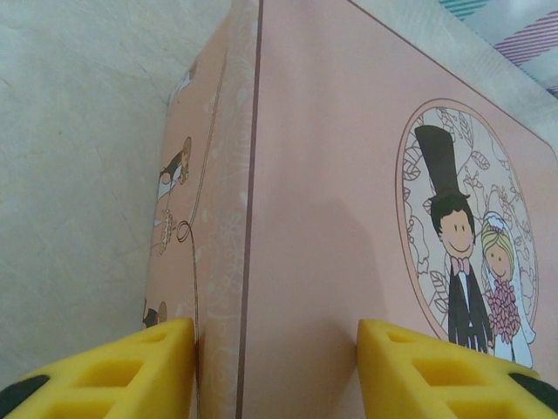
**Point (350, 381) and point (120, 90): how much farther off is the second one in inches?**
My estimate is 2.4 inches.

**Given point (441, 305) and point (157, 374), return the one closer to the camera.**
Point (157, 374), I think.

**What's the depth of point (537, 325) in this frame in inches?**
6.5 inches from the camera.

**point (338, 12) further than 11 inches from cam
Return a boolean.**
False

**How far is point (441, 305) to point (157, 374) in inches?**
approx 4.1 inches

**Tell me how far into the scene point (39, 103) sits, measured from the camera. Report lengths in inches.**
Somewhere near 5.3 inches.

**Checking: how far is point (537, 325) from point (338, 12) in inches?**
The distance is about 6.8 inches.

